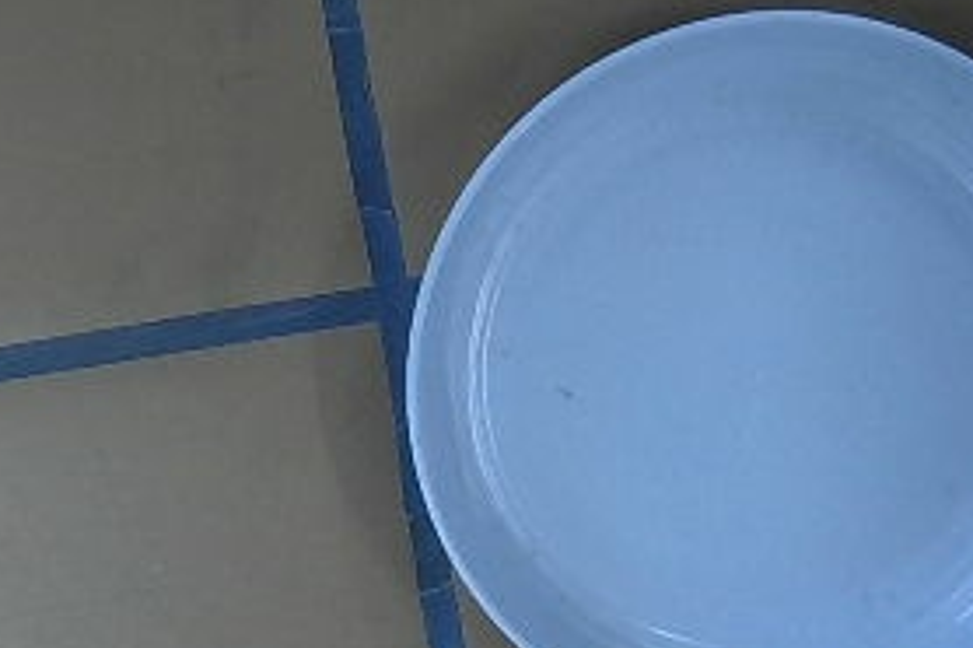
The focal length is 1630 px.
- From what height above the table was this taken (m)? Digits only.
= 0.462
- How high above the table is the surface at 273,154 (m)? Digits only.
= 0.000
